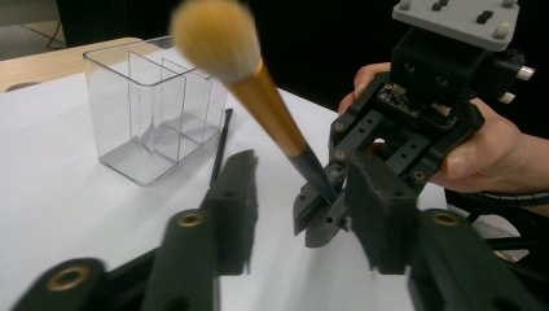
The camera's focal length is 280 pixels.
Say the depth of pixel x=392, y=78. Approximately 0.166 metres.
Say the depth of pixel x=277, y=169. Approximately 0.321 metres.
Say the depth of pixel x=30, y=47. Approximately 1.431 metres.
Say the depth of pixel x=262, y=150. Approximately 0.340 metres.
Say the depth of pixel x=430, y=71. Approximately 0.142 metres.
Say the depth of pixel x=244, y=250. Approximately 0.076 metres.
